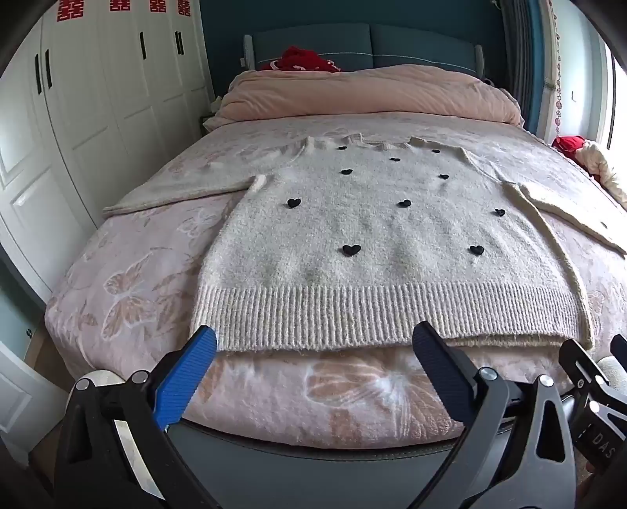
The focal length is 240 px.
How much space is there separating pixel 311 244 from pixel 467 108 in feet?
4.26

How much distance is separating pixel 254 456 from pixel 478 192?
503 mm

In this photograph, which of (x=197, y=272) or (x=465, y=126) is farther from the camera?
(x=465, y=126)

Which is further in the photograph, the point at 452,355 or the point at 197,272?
the point at 197,272

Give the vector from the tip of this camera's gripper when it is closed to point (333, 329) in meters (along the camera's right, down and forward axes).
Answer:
(0.018, 0.028, 0.068)

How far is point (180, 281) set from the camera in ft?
0.86

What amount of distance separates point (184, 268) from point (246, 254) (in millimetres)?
88

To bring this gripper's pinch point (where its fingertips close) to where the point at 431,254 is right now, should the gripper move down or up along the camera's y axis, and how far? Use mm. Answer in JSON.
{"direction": "up", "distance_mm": 36}

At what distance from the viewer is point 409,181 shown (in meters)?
0.39

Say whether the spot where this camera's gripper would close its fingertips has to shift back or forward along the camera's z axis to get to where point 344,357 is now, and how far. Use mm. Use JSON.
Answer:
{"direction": "forward", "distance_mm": 58}

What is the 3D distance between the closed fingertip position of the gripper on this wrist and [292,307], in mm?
89

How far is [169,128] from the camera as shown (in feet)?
4.12

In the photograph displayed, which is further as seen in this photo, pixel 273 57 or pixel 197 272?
pixel 273 57

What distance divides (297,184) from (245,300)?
0.24m

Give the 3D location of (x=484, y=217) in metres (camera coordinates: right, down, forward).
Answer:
(0.265, -0.058, 0.301)

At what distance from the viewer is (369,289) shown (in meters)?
0.23

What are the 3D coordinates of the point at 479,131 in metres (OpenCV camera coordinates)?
(0.696, -0.517, 0.730)

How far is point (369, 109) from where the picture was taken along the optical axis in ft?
2.88

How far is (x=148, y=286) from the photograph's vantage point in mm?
260

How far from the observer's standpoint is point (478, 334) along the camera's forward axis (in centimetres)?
17.6

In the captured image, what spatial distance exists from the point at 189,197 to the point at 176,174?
0.17 metres

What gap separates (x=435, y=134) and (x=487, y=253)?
1.894 ft

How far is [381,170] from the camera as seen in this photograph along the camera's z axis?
42.6 centimetres

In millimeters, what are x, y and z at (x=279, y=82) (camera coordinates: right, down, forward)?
(-148, -770, 873)

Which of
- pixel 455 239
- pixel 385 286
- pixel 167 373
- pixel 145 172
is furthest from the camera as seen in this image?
pixel 145 172

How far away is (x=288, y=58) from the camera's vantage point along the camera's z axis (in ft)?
3.39

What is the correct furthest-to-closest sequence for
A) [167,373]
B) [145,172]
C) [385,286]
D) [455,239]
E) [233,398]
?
[145,172]
[455,239]
[385,286]
[233,398]
[167,373]
